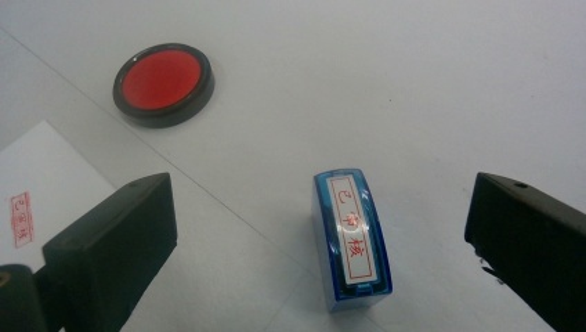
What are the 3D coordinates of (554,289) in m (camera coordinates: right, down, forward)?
(0.058, 0.027, 0.066)

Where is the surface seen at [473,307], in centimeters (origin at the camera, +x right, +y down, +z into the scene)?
(8.4, 6.6, 13.8)

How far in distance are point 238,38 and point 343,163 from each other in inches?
5.45

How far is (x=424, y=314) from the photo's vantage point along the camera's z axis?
0.14 meters

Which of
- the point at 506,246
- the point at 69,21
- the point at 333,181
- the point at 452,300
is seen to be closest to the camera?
the point at 506,246

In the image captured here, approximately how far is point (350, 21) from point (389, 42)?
0.04m

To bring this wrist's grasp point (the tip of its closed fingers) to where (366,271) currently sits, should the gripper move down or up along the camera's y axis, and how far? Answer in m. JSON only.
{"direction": "down", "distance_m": 0.028}

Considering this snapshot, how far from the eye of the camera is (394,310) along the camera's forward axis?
0.459ft

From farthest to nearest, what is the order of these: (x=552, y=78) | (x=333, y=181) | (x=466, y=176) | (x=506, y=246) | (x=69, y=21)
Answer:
(x=69, y=21) → (x=552, y=78) → (x=466, y=176) → (x=333, y=181) → (x=506, y=246)

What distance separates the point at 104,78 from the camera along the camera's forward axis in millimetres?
230

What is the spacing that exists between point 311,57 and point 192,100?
9.1 cm

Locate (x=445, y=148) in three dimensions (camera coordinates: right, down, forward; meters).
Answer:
(0.091, -0.010, 0.177)

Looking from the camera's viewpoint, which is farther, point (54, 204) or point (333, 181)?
point (54, 204)

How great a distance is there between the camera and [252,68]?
22.1 centimetres

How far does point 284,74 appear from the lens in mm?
216

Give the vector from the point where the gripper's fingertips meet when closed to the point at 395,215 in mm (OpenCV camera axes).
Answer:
(47, 20, 49)

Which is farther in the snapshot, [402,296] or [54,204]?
[54,204]

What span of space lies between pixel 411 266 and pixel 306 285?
0.05 meters

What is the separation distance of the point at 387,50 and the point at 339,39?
0.04m

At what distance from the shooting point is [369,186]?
0.558ft

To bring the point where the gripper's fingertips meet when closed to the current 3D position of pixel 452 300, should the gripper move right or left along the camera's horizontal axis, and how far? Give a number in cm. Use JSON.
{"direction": "right", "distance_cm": 6.6}

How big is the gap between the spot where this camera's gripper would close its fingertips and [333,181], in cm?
0.7

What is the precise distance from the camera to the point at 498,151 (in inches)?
6.86

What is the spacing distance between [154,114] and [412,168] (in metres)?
0.16

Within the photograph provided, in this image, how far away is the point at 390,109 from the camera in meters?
0.19

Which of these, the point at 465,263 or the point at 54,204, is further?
the point at 54,204

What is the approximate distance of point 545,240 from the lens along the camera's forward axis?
0.07 m
